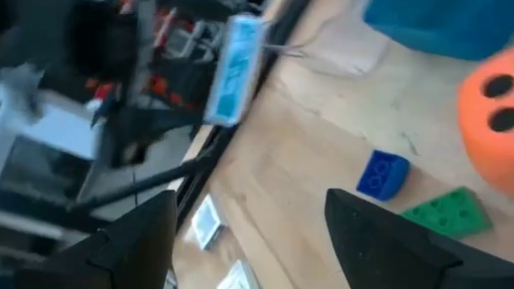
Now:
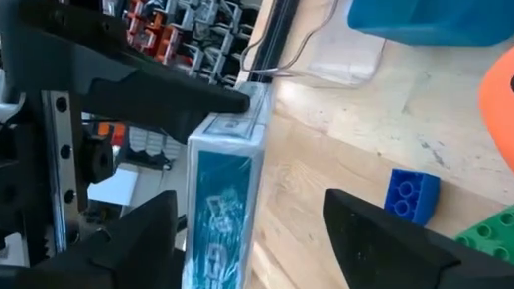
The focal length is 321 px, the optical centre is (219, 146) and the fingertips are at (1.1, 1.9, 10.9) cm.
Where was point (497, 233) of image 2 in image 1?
[444, 206]
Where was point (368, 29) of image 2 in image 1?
[379, 26]
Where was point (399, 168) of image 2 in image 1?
[378, 149]
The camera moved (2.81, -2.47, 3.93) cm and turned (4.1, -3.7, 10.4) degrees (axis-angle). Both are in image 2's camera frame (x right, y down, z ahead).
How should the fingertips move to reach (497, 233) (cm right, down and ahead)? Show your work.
Same point in image 1: (444, 206)
Lens distortion: small
With the camera's turn undone = (444, 206) rotated by (-4.1, 3.7, -10.4) degrees = (489, 187)
Parallax in y = 187 - 233 = -46 px
Pixels from centre = 187 - 146 = 41 px
Depth = (focal length * move down - pixels from centre * move ahead) / parallax = (321 * (-2.47) - 41 * 3.93) / (-46) = (-792.87 - 161.13) / (-46) = -954 / (-46) = 20.7 cm
Right of the camera ~ 18.2 cm
Down from the camera ~ 5.7 cm
Offset = (right, down, depth) - fingertips = (18.2, 5.7, 20.7) - (1.1, 1.9, 10.9) = (17.1, 3.8, 9.8) cm
Is that point where the fingertips would close? no
